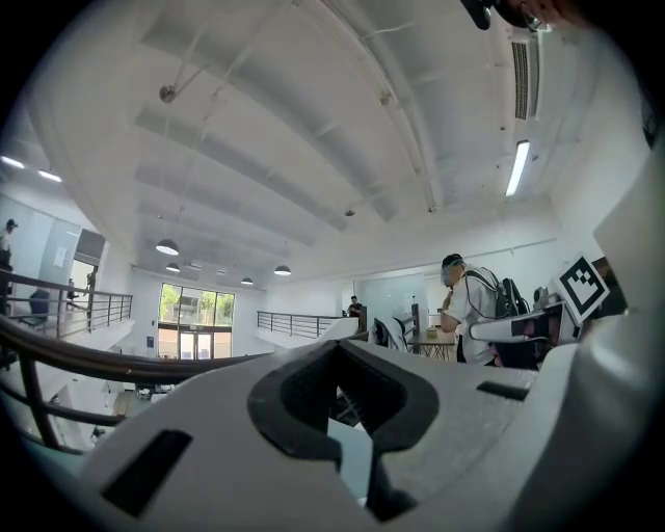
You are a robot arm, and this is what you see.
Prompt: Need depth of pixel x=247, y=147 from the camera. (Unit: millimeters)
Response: 2189

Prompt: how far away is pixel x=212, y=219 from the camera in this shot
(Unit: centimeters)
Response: 383

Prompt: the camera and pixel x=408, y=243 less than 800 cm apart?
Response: yep

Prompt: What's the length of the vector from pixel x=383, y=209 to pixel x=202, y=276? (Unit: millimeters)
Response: 6689

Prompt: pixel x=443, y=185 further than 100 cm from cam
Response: yep

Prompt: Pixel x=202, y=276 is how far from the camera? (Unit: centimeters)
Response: 492

